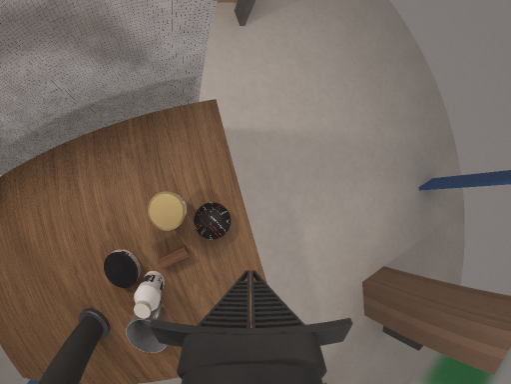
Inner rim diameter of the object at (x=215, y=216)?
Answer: About 7.8 centimeters
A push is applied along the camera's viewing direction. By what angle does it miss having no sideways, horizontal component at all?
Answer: About 18°
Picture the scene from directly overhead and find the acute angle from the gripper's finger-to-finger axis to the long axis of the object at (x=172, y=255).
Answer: About 26°
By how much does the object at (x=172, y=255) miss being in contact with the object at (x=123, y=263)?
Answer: About 5.1 centimeters
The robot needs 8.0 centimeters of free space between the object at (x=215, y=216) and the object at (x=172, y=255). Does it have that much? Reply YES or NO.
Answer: NO
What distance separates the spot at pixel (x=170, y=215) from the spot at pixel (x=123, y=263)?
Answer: About 18.7 centimeters
